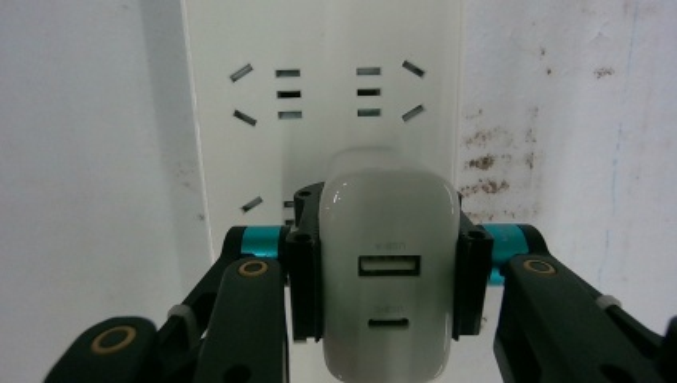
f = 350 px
Taking depth into account, the white USB charger seen at column 387, row 280 and the point at column 254, row 120 are 6.5cm apart.
distance from the point at column 205, row 16 to the point at column 19, row 146 is roughly 9.7cm
In this image, the depth of the point at column 19, row 146 is roughly 13.5cm.
